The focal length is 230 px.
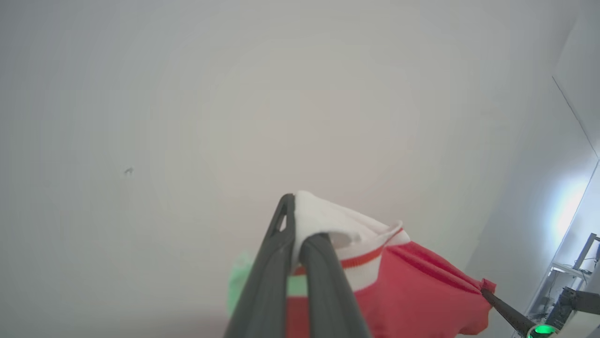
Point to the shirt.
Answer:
(412, 291)

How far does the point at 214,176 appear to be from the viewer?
257 mm

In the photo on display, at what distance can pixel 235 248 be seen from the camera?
11.14 inches

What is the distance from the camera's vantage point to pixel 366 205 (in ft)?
1.137

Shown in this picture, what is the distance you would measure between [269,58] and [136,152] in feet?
0.589

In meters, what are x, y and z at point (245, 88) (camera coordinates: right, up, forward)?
(-0.059, 0.081, 0.256)

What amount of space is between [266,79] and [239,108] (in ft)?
0.152

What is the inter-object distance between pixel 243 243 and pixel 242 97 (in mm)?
175

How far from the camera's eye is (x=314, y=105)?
287 mm

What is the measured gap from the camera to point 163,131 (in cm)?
25.0

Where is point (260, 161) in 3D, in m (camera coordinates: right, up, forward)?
(-0.046, 0.000, 0.274)

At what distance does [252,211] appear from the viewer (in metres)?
0.279

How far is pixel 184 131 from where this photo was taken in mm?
252

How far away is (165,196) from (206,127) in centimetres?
8.7

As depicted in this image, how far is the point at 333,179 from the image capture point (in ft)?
1.035
